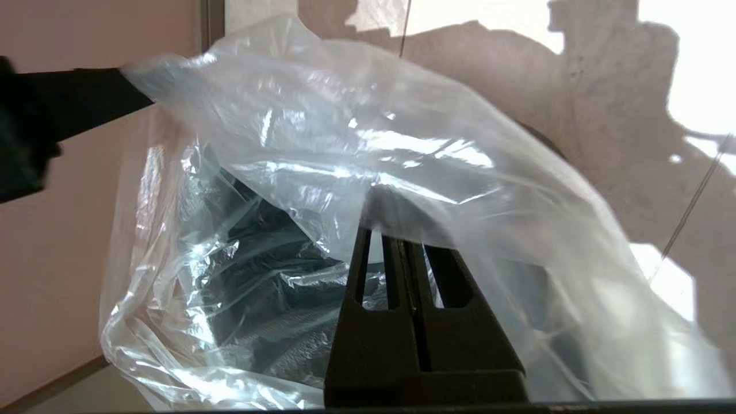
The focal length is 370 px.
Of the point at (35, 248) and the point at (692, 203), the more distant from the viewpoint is the point at (35, 248).
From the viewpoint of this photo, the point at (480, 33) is 35.3 cm away.
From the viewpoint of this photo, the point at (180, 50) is 50.9 cm away.
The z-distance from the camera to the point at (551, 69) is 32.8 cm.
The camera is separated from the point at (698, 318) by 32.3 cm.
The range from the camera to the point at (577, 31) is 30.9 cm.
